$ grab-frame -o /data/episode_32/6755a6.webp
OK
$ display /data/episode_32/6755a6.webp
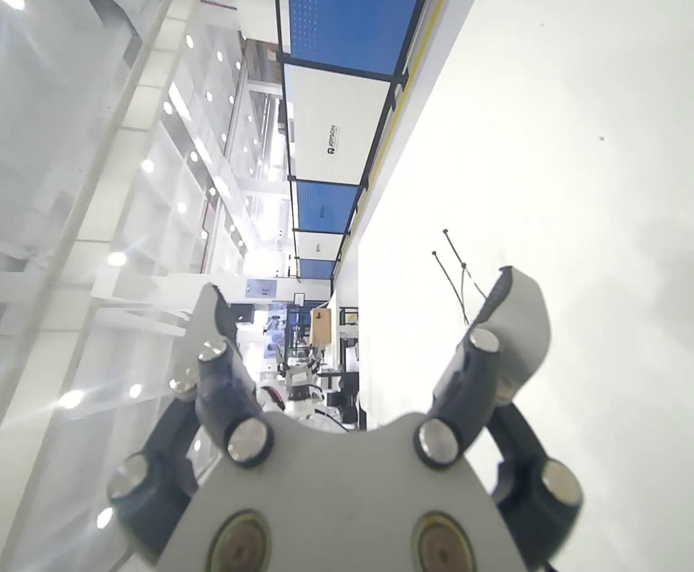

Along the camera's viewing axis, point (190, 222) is 6.30 meters out.
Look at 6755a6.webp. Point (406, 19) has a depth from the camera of 1.66 meters.
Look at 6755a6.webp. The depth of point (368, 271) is 0.79 meters.
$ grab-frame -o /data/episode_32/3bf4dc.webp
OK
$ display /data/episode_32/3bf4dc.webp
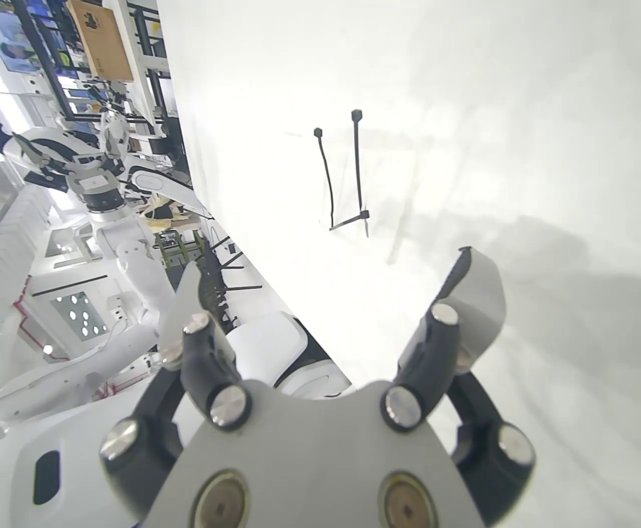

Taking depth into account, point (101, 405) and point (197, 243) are 3.56 meters apart.
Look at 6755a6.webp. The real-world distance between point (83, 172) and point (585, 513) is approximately 6.12 meters.
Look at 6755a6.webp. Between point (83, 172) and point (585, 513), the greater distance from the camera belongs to point (83, 172).
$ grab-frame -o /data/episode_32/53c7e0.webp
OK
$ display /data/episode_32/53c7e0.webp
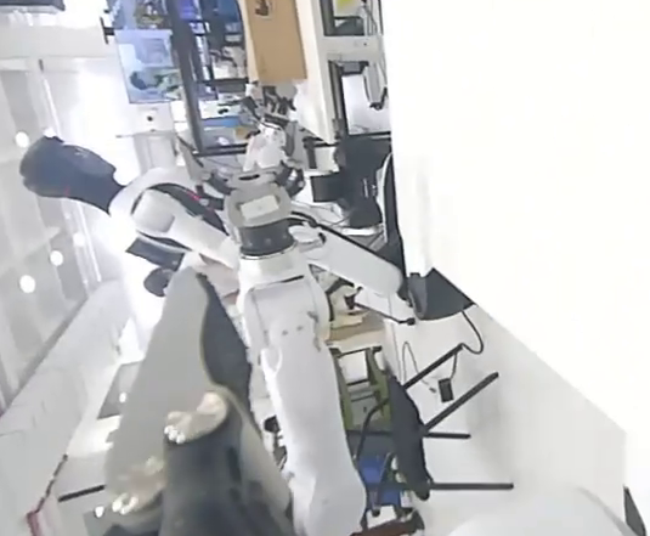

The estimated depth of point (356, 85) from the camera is 2.68 meters.
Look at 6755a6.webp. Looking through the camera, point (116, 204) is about 4.17 meters away.
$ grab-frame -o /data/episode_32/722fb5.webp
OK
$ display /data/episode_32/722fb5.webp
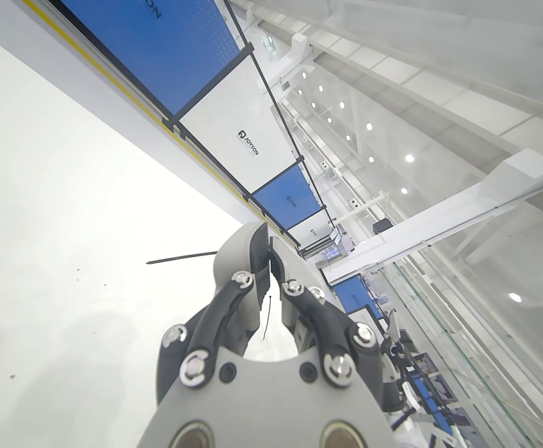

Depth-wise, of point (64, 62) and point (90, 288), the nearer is point (90, 288).
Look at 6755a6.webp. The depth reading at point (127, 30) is 4.24 meters.
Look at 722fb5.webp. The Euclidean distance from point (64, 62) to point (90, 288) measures 1.78 meters.
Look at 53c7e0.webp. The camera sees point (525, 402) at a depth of 2.15 meters.
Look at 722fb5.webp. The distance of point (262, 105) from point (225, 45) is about 0.58 meters.
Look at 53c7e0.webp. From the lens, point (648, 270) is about 0.29 meters away.
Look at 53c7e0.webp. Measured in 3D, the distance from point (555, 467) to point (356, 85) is 1.93 meters.
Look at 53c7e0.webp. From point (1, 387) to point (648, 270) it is 6.50 meters.
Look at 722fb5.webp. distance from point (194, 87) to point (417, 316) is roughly 5.49 meters
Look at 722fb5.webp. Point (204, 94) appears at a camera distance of 1.67 meters.
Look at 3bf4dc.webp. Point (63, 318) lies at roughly 4.21 meters from the camera.
